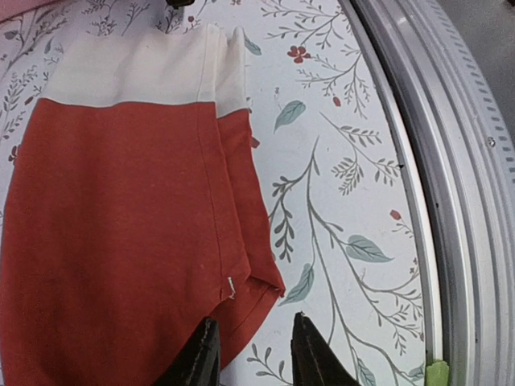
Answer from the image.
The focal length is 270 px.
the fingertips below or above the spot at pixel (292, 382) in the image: Above.
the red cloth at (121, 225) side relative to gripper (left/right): Left.
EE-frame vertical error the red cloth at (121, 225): 0.3 inches up.
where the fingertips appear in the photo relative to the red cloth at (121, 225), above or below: Below.
